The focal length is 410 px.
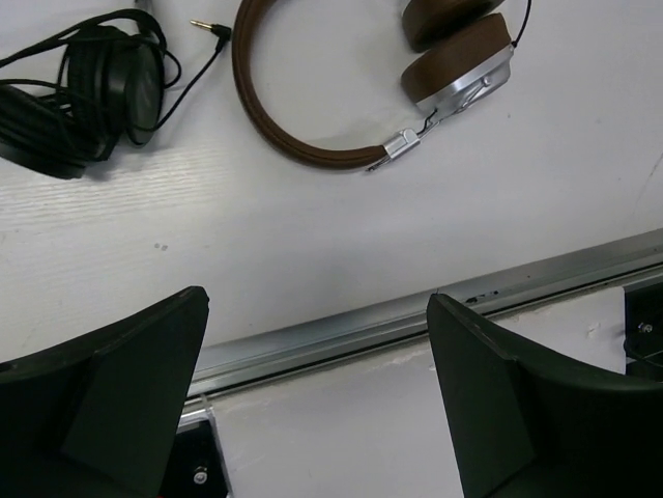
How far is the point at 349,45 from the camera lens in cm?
31.3

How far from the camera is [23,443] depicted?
63mm

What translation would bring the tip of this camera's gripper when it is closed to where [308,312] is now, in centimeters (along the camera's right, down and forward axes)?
(-1.3, 3.2, 18.2)

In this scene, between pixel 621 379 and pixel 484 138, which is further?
pixel 484 138

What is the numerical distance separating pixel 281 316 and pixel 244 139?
0.140 m

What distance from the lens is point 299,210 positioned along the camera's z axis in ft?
1.048

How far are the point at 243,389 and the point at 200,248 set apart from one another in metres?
0.117

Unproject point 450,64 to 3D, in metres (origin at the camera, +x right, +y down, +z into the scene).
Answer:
(0.079, -0.124, 0.268)

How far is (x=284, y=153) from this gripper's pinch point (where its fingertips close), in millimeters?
169

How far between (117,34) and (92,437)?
22.8 cm

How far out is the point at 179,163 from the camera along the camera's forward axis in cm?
29.3

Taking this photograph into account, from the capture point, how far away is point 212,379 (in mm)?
320

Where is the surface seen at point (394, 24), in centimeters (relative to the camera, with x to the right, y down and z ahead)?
(5.0, -18.1, 32.0)

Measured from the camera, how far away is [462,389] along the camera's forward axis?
10.8cm

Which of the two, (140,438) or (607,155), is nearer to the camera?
(140,438)

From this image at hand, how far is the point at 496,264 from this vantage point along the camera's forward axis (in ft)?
1.219

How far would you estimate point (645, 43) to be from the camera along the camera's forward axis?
38.5 cm

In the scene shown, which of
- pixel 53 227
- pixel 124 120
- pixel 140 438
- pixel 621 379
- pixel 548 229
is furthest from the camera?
pixel 548 229

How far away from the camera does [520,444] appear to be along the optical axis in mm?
75

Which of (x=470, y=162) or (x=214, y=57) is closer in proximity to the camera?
(x=214, y=57)

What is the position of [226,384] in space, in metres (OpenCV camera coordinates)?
(-0.084, 0.105, 0.323)

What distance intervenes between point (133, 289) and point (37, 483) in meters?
0.245

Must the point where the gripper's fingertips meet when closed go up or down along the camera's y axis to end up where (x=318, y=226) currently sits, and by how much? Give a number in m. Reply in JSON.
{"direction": "up", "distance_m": 0.037}

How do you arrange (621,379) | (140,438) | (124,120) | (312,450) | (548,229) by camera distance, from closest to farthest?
(621,379) < (140,438) < (124,120) < (312,450) < (548,229)

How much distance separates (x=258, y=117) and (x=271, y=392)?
21.0 centimetres

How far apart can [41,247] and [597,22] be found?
0.497 meters

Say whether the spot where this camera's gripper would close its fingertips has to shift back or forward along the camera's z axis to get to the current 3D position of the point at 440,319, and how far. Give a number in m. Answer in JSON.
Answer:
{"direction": "back", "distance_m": 0.020}
